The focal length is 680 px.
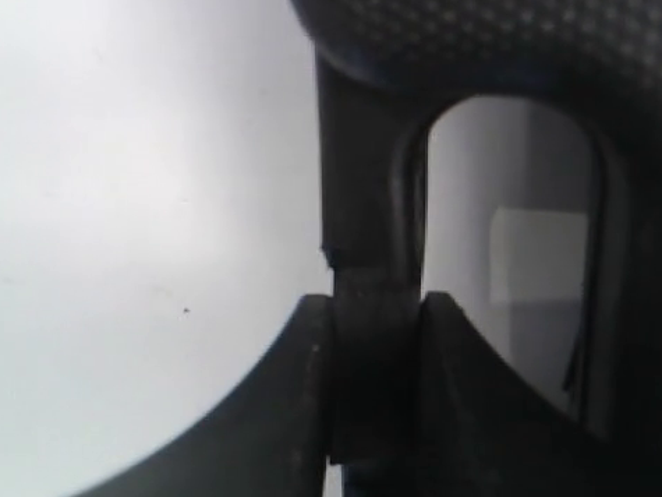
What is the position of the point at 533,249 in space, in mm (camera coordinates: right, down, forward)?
(41, 0, 137)

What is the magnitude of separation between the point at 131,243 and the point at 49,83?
0.041 meters

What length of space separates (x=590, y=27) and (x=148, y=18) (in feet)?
0.344

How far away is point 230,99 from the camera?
147 mm

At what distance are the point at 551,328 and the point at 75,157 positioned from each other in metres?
0.114

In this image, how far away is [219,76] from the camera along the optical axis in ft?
0.477

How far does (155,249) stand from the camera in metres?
0.168

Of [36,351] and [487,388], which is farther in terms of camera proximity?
[36,351]

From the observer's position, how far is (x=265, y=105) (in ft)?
0.474

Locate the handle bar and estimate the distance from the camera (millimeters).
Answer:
[361,221], 100 millimeters

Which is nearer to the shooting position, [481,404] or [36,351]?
[481,404]

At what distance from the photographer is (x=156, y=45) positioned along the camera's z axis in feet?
0.483

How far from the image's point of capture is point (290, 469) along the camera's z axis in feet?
0.219

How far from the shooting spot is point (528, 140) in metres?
0.129

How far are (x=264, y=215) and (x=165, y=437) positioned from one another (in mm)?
72

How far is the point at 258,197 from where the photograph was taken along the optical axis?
0.504 ft

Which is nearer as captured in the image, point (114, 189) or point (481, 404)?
point (481, 404)

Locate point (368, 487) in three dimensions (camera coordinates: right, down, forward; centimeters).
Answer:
(0.6, 3.9, 11.7)
